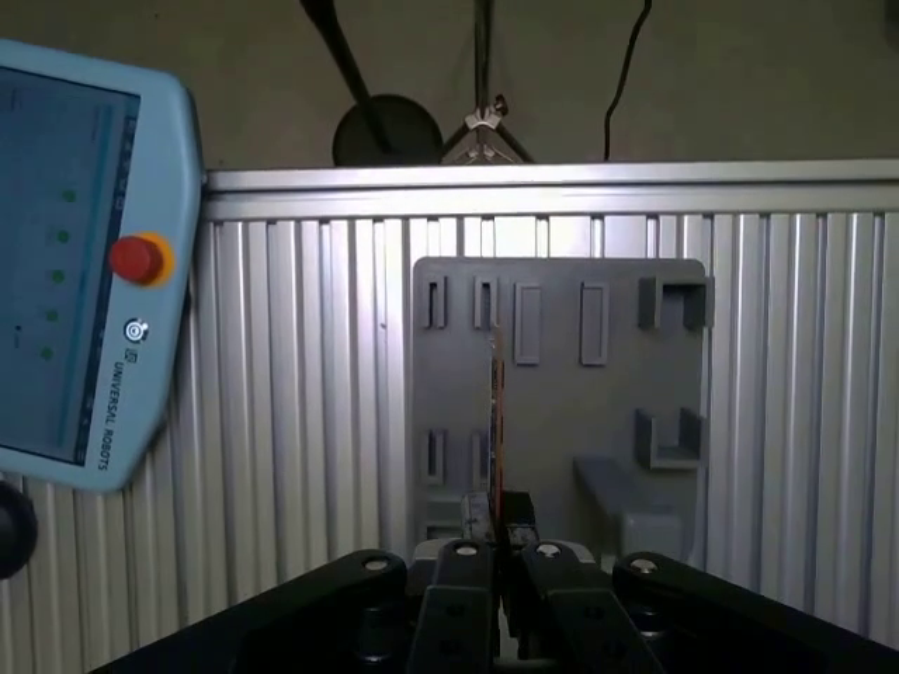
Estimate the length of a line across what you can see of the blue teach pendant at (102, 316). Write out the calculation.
Actual span ≈ 29.3 cm
Endpoints: (102, 61), (102, 490)
Span in the image = 490 - 61 = 429 px
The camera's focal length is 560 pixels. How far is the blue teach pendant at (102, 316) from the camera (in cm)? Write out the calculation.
Distance from the camera = focal length * actual span / span in the image = 560 * 29.3 / 429 = 38.2 cm
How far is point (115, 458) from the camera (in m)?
0.386
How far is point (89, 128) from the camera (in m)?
0.368
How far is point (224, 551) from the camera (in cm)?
42.3
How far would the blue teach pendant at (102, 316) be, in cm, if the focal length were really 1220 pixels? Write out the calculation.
Distance from the camera = focal length * actual span / span in the image = 1220 * 29.3 / 429 = 83.3 cm
